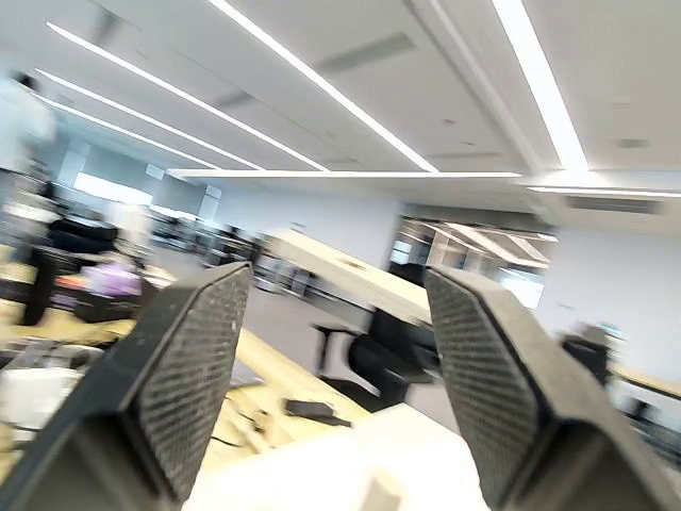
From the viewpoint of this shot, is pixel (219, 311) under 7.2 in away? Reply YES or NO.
YES

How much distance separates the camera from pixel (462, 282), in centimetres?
Roughly 7.5 cm

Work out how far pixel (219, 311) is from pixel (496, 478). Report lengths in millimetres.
Roughly 68 mm

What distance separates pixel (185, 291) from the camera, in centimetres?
Roughly 7.0 cm

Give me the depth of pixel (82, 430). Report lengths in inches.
Roughly 1.9 in

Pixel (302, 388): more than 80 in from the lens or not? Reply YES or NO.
NO

